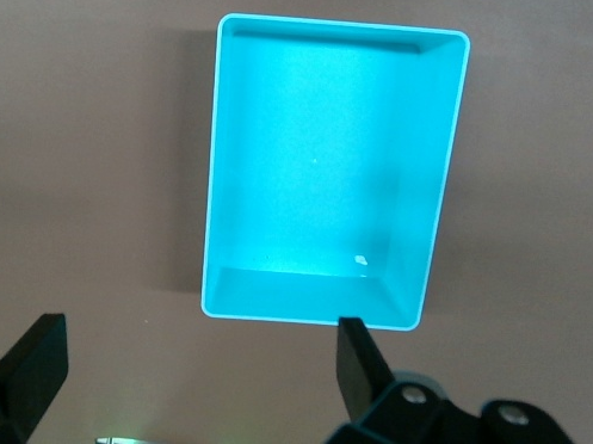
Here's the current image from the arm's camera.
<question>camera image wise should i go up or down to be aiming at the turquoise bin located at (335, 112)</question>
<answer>up</answer>
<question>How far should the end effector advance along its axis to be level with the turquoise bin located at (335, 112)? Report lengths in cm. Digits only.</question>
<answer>40.0</answer>
